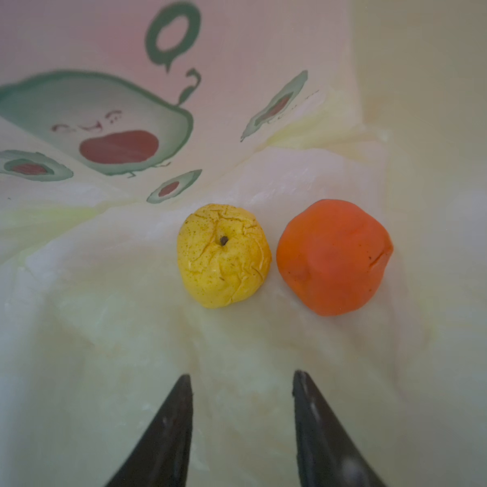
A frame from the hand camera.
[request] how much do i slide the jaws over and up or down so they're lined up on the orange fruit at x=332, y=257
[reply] 57 mm to the right, 0 mm up
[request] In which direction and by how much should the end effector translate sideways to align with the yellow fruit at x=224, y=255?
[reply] 12 mm to the left
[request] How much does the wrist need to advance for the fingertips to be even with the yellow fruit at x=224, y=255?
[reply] 97 mm
